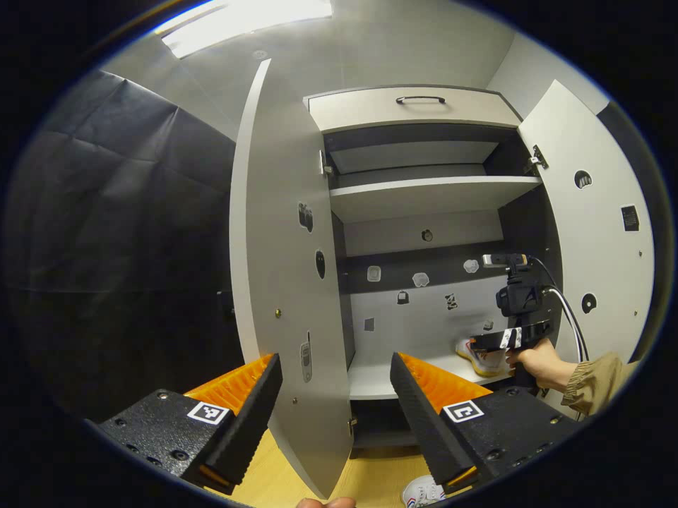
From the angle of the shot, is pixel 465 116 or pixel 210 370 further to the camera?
pixel 210 370

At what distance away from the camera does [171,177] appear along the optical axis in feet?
2.061

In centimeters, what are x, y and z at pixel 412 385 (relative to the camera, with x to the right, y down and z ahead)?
(4.0, 8.0, 9.8)

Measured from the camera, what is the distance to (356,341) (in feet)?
2.240

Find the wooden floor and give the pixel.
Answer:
[371, 480]

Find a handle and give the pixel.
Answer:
(420, 100)

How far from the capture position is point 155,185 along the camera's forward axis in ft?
1.855

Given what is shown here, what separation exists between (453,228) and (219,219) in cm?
90.6

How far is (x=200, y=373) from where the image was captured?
627mm

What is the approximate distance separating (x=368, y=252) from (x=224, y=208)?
0.676 metres

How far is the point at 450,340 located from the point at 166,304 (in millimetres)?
960

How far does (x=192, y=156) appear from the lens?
718mm

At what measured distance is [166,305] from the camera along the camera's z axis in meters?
0.583

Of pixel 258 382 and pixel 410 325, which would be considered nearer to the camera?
pixel 258 382

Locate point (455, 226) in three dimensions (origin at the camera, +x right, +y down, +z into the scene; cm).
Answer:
(37.2, -10.1, 64.7)

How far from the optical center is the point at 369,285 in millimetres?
685

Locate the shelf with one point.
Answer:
(378, 377)

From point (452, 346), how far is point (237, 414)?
747mm

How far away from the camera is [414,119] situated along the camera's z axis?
42.6 centimetres

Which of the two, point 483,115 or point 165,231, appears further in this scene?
point 165,231
